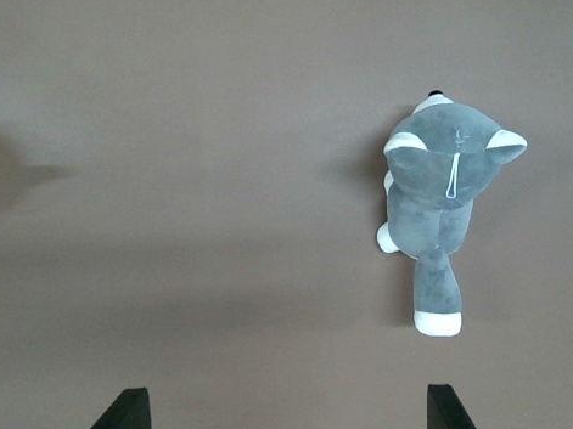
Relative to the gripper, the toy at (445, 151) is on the right.
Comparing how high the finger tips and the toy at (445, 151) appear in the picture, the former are lower.
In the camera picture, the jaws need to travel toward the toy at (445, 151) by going up.
